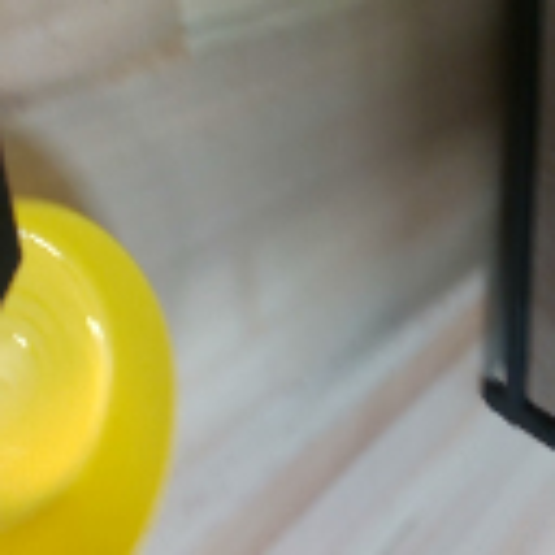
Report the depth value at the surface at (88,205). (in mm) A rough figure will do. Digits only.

228

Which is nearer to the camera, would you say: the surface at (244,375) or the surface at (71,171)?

surface at (71,171)

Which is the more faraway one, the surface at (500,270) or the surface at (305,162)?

surface at (500,270)

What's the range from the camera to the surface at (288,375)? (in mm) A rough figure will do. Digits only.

316

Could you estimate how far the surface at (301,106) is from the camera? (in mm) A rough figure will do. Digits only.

288

